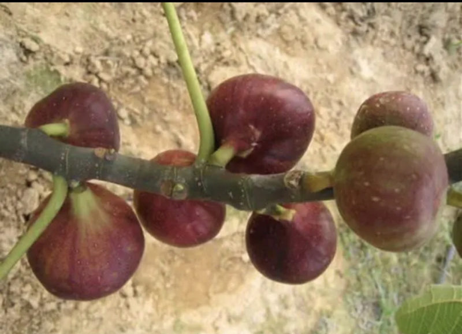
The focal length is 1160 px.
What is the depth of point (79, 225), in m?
0.529
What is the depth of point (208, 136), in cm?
50.9
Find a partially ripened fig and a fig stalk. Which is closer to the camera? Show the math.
Partially ripened fig: at (391, 187), depth ≈ 41.4 cm
Fig stalk: at (56, 129), depth ≈ 53.1 cm
Compare the depths: 41.4 < 53.1
Answer: partially ripened fig
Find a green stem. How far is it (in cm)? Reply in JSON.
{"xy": [278, 212], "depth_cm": 52.9}
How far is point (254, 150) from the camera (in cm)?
53.2
